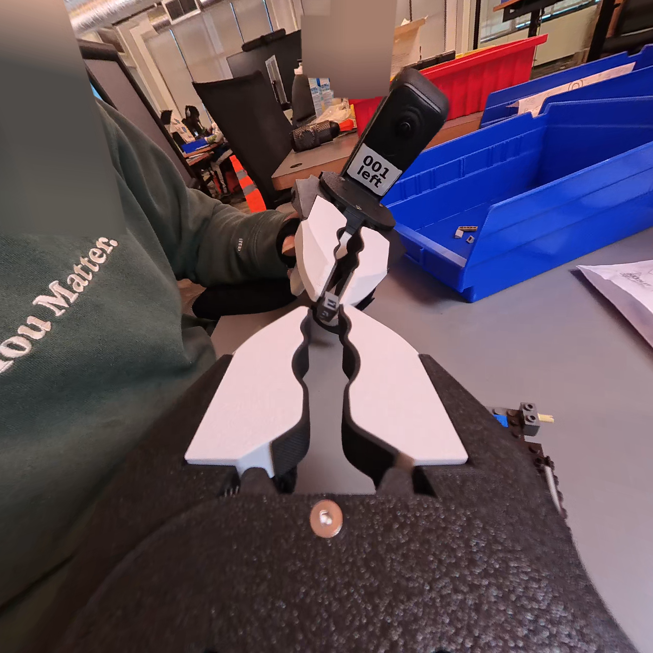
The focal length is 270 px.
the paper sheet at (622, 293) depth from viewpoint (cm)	22.4
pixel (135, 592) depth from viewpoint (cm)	4.1
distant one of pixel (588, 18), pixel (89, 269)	pixel (588, 18)
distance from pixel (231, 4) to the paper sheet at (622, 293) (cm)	708.0
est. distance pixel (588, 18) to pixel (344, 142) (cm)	641.4
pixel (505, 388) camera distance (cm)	20.4
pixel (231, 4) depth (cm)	454.0
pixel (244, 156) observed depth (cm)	97.3
